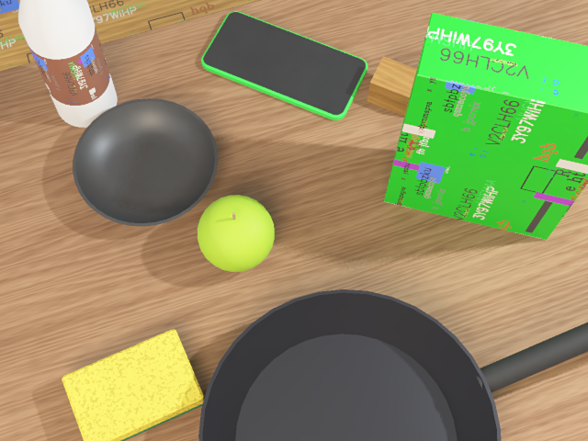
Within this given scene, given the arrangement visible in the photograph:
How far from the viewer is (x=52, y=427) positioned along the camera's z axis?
2.378 feet

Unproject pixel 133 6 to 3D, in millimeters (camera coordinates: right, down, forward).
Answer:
(-333, -443, 1788)

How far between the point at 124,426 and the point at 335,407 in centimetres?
17.6

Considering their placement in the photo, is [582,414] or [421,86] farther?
[582,414]

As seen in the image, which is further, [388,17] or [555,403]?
[388,17]

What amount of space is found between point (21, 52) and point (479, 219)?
1.23 metres

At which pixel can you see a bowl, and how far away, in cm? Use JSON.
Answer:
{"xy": [145, 162], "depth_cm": 82.5}

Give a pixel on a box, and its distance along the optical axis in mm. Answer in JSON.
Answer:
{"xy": [494, 128], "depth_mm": 658}

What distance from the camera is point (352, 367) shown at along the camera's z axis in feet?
2.45

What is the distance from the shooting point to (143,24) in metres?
1.77

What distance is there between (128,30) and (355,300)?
1190 mm

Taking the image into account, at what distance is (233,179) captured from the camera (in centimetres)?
82.4

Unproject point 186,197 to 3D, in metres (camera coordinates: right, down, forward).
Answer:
(-0.100, -0.021, 0.803)

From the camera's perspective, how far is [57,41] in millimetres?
718

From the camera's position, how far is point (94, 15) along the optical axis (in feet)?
5.83

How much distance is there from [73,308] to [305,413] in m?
0.23

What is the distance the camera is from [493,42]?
24.98 inches

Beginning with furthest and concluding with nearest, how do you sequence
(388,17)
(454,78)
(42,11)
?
(388,17) → (42,11) → (454,78)

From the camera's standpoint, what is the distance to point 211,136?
0.81 metres
